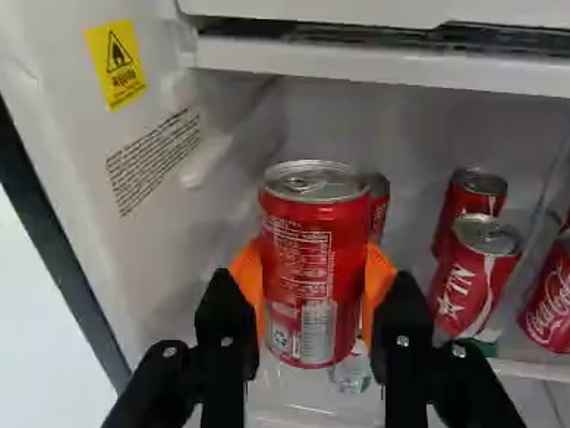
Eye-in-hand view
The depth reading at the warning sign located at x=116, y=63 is 155mm.
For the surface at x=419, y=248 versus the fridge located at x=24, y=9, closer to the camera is the fridge located at x=24, y=9.
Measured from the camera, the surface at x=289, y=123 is 477mm away.
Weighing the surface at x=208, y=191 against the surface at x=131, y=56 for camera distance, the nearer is the surface at x=131, y=56.
